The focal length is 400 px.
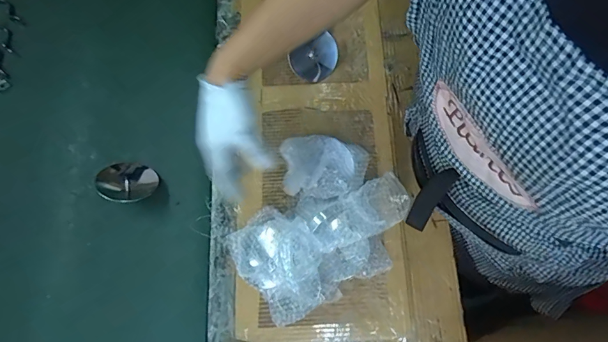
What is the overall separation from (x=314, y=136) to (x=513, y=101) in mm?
365

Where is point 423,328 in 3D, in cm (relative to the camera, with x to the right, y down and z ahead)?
(16.5, 21.6, 54.7)

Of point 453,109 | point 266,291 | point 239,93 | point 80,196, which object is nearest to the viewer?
point 453,109

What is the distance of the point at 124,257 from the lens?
0.626 m

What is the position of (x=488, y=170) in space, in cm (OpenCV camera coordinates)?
(15.3, -0.1, 32.4)

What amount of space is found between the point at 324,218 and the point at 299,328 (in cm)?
15.7

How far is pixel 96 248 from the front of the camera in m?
0.610

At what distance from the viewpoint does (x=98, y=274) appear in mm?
612

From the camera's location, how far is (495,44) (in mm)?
228

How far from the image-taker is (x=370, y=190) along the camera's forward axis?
0.553 meters

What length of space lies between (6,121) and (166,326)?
0.426 meters

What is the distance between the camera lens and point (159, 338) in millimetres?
650

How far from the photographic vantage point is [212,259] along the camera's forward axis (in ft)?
1.913

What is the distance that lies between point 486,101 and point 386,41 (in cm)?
45.7

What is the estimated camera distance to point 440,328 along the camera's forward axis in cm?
54.6

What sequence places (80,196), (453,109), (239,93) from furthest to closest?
(80,196) > (239,93) > (453,109)

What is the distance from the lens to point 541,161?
22.7 cm

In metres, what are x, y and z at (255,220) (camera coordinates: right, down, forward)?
(-0.070, 0.072, 0.581)

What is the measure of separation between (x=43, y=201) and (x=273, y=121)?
0.368m

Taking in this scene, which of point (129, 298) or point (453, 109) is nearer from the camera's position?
point (453, 109)

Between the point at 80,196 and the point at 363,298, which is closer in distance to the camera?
the point at 363,298

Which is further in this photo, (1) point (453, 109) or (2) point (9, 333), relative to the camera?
(2) point (9, 333)

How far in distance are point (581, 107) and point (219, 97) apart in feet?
1.176
